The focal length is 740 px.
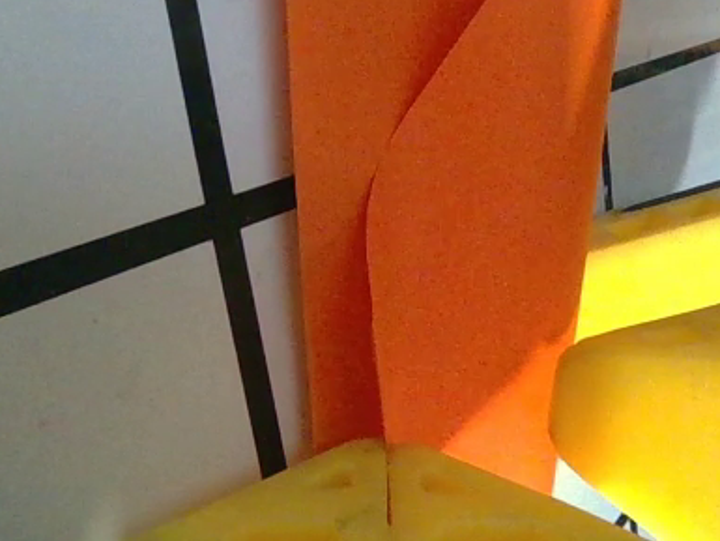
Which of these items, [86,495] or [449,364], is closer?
[86,495]

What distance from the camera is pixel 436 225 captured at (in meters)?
0.101

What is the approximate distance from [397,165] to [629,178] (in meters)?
0.089

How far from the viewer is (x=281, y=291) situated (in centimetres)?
9.0

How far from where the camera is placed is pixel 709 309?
0.093 m

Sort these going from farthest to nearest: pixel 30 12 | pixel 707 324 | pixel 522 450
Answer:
pixel 522 450
pixel 707 324
pixel 30 12

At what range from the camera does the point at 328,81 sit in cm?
8.9

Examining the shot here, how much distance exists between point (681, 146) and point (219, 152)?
0.148m

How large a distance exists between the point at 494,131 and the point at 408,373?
0.118 feet

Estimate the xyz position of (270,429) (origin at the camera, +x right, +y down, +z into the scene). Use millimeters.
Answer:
(-11, 19, 91)

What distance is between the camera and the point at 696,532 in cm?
8.4

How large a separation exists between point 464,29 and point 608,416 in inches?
2.21

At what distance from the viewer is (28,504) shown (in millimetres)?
69

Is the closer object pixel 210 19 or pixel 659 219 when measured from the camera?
pixel 210 19

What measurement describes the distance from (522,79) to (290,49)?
38mm

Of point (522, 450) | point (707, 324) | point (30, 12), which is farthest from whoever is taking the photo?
point (522, 450)

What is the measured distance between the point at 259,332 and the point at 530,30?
5.8 cm

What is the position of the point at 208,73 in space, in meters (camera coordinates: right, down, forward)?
(-0.016, -0.021, 0.079)

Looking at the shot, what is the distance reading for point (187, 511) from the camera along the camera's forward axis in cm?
8.3

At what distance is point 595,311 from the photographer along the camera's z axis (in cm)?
12.7

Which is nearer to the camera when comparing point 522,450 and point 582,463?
point 582,463

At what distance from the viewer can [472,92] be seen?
0.333 feet

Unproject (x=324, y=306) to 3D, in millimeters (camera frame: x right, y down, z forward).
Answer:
(-4, 4, 93)
